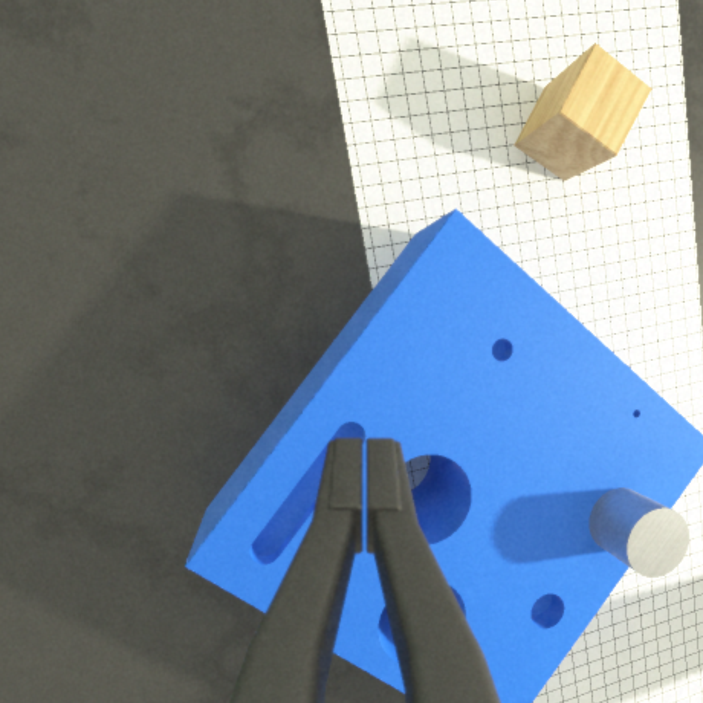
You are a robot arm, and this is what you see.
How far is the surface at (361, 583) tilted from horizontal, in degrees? About 0°
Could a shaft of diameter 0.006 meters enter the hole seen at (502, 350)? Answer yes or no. Yes
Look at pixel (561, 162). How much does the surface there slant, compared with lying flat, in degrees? About 90°
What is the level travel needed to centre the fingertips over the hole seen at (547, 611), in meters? About 0.145 meters
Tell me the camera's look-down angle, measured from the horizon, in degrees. About 79°
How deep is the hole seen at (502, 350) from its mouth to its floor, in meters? About 0.006 meters
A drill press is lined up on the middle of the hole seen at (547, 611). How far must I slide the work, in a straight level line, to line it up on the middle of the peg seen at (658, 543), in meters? About 0.058 meters
